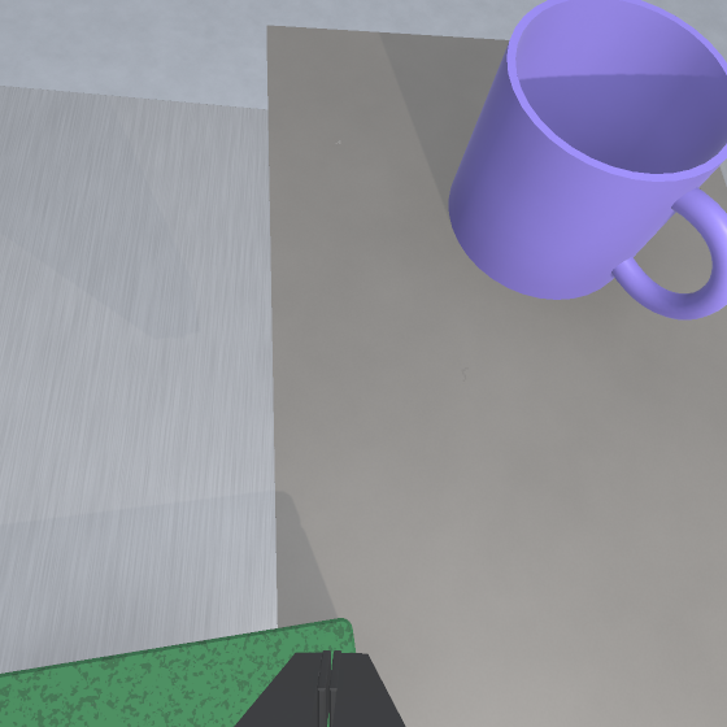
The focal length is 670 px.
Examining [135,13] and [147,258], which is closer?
[147,258]

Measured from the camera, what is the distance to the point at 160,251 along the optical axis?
266 millimetres

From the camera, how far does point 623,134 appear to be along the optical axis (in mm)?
286

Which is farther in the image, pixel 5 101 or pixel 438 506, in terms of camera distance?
pixel 5 101

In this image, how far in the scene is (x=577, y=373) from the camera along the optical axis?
26.9 cm

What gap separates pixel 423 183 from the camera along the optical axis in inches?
11.65

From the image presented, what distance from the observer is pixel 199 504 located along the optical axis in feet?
0.75

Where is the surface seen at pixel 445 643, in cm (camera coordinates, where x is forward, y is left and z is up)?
(22.3, -2.7, -9.3)

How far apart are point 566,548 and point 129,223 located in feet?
0.69

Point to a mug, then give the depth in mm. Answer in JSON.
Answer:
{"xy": [616, 114], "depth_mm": 282}

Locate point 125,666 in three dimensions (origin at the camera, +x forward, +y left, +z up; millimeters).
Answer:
(182, 65, -83)

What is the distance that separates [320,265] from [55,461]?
0.12 metres

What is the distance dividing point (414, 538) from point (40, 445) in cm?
13.4

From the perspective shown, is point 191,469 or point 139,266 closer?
point 191,469

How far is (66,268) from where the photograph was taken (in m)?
0.26

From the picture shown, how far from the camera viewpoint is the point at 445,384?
25.9cm

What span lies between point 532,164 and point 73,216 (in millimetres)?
178

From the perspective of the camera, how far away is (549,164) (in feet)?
0.71
